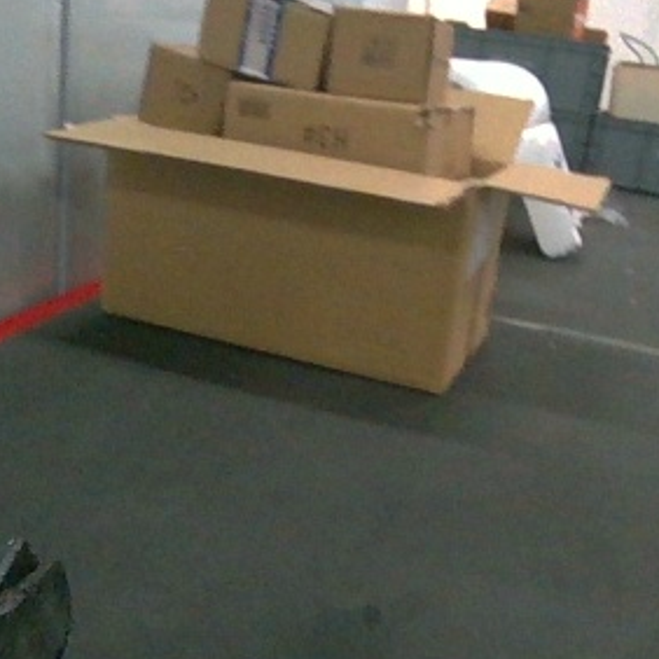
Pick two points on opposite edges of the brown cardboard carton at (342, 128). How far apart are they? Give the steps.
Actual size ≈ 31.6 cm
Opposite edges: (225, 115), (471, 144)
Apparent size = √((471 − 225)² + (144 − 115)²) = 248 px
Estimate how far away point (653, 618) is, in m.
0.737
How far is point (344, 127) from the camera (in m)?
1.103
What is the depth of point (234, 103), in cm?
114.6
